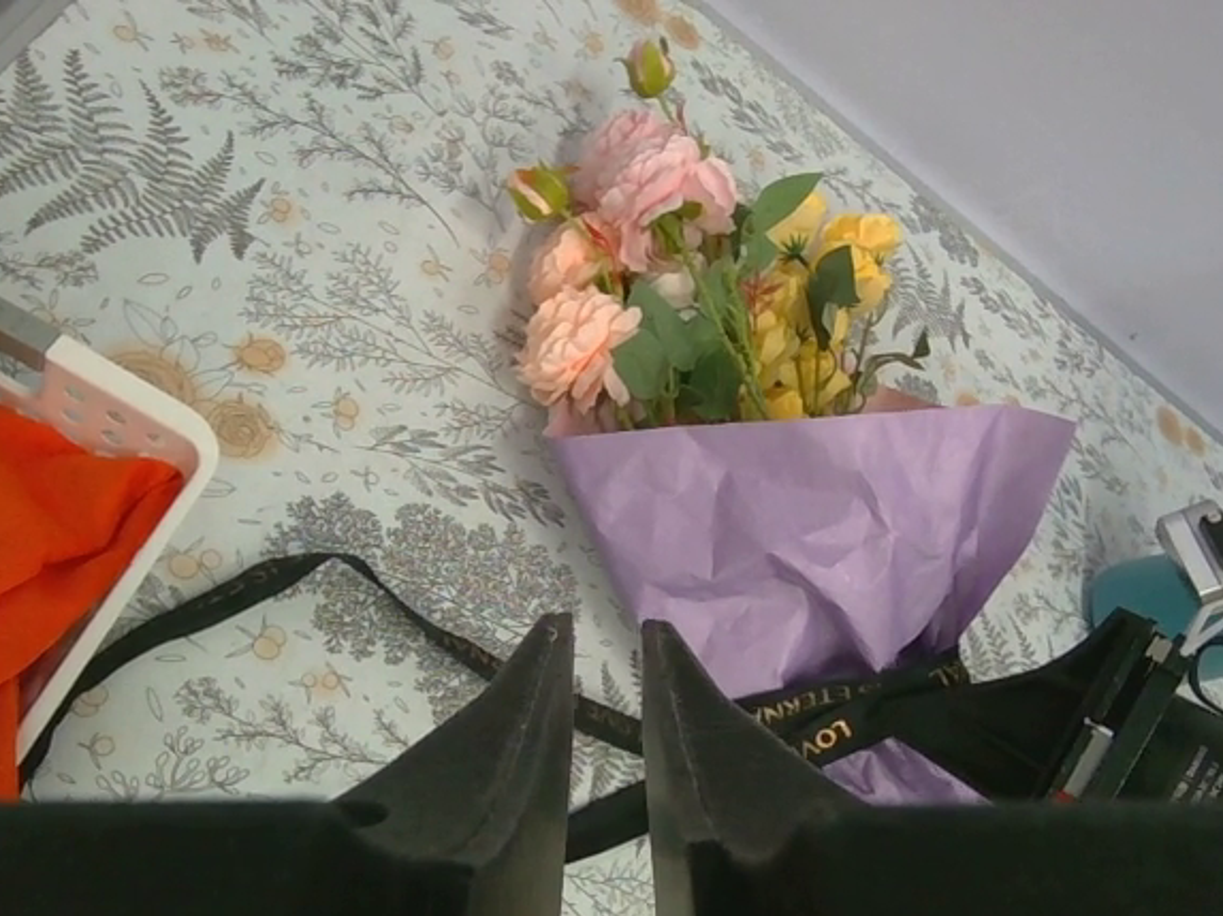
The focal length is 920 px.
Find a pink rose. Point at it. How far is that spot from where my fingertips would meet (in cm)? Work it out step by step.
Where the fingertips would meet: at (612, 638), depth ~ 14.9 cm
Pink rose: at (579, 325), depth ~ 44.6 cm
Forward = object depth - fingertip depth = 44.6 - 14.9 = 29.7 cm
Right of the fingertips ~ -2.0 cm
Down from the fingertips ~ -11.4 cm
Total distance = sqrt(forward**2 + right**2 + down**2) = sqrt(29.7**2 + (-2.0)**2 + (-11.4)**2) = 31.9 cm
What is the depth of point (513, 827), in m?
0.070
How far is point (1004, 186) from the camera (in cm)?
75.6
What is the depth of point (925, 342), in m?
0.663
